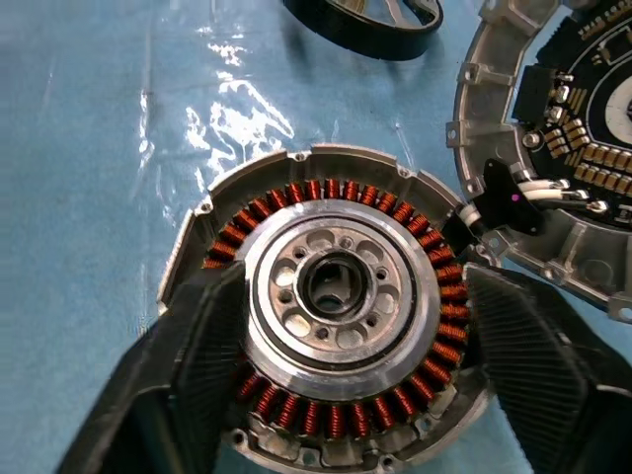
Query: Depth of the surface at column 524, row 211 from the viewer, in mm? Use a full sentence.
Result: Relative to the camera, the surface at column 524, row 211 sits at a depth of 101mm.
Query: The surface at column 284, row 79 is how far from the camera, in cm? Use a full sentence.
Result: The z-distance from the camera to the surface at column 284, row 79 is 18.6cm.
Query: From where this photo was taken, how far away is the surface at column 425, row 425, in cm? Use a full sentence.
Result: In camera coordinates, the surface at column 425, row 425 has a depth of 9.6cm.
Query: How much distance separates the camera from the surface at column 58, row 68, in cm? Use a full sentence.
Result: The distance from the camera to the surface at column 58, row 68 is 18.6cm.
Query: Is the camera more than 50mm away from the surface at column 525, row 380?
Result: Yep.
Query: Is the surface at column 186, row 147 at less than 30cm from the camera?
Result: Yep.
